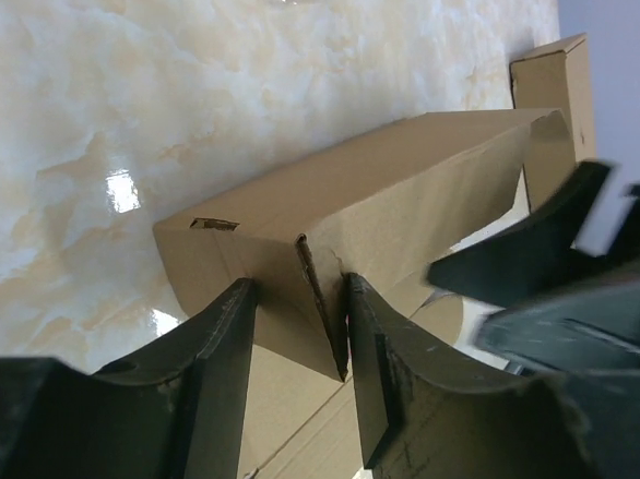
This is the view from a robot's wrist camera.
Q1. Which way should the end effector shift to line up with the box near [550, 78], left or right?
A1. right

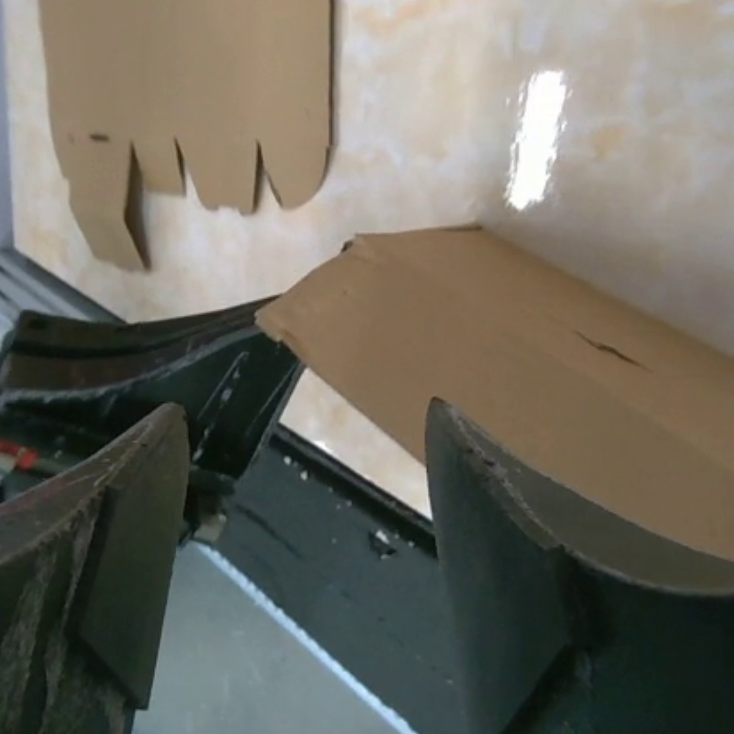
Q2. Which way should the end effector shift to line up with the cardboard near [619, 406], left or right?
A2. right

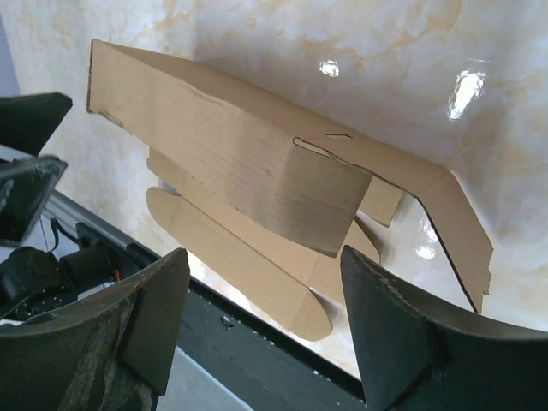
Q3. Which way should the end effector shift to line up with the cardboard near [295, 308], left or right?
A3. right

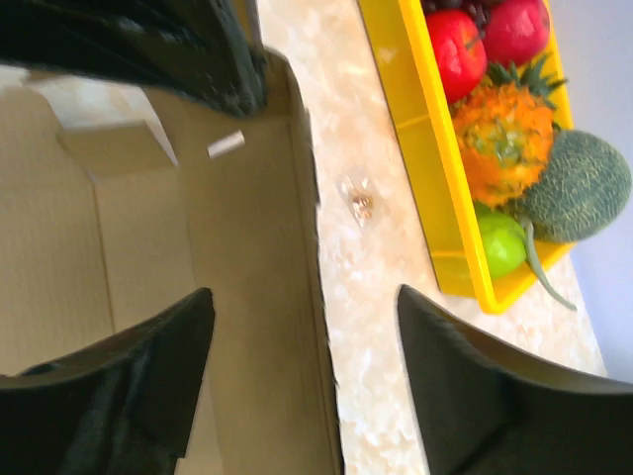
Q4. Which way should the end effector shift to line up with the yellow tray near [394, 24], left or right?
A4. right

